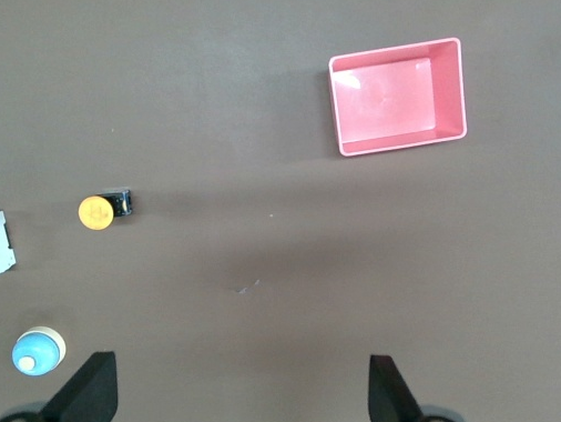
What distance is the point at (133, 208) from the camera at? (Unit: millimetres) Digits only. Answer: 560
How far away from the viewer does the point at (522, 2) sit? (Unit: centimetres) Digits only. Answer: 51.9
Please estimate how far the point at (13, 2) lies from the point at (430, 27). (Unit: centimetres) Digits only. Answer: 50.5
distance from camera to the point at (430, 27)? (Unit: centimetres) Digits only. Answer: 52.2
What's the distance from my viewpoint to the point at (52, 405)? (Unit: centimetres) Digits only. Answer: 11.5
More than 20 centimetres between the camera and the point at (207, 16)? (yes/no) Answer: Yes
